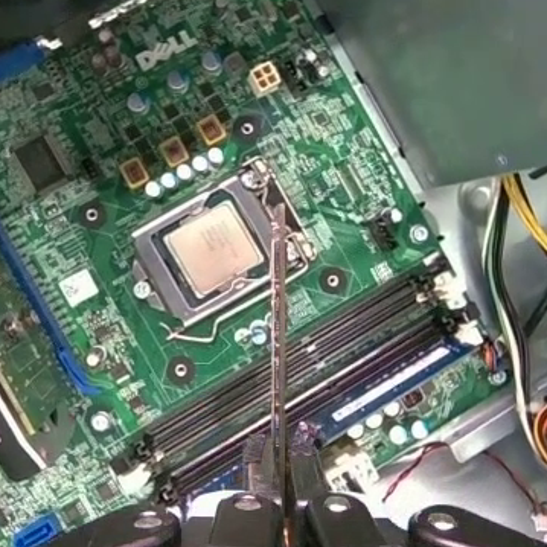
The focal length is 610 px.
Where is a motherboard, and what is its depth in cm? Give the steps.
Location: (23, 262)
Opposite edges: (29, 71), (208, 488)
Size in the image = sqrt((208 - 29)**2 + (488 - 71)**2) = 454 px
Real size ~ 18.7 cm
Depth = focal length * real size / size in the image = 610 * 18.7 / 454 = 25.1 cm
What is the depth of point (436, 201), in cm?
27.7
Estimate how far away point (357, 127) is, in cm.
26.5
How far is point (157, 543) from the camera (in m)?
0.092
